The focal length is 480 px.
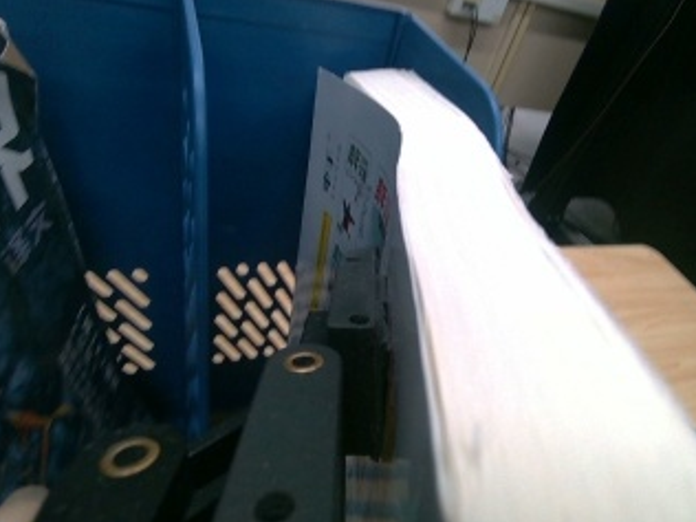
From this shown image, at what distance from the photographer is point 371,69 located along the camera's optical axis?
0.643 feet

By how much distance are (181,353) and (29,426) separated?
120 millimetres

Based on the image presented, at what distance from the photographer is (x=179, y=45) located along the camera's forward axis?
165 mm

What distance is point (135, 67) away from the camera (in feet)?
0.561

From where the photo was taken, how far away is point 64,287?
0.186 m

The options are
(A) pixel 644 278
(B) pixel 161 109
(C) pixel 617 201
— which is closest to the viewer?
(B) pixel 161 109

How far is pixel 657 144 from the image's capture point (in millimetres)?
1464

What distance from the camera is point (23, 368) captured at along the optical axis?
15.7 centimetres

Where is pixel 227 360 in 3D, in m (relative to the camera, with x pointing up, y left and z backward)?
(-0.063, 0.076, -0.309)

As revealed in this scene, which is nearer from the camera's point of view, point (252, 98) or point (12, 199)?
point (12, 199)

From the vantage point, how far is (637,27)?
1.250m

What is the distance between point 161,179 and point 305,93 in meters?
0.070

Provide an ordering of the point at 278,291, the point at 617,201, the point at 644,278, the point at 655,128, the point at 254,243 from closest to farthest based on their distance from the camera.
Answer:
1. the point at 254,243
2. the point at 278,291
3. the point at 644,278
4. the point at 655,128
5. the point at 617,201

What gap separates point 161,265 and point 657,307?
56.1 centimetres

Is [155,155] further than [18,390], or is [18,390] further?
[155,155]

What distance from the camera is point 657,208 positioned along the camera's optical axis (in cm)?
147.7

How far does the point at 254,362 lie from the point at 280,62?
0.651 ft

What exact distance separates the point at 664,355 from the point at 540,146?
1.202 m

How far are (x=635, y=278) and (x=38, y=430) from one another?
0.630 meters

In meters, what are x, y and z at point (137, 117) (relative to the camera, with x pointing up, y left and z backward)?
(0.054, 0.079, -0.183)

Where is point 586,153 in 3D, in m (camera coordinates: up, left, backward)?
(0.346, -0.766, -1.480)

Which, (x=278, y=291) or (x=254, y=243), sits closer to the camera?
(x=254, y=243)

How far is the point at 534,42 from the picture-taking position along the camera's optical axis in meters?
1.533
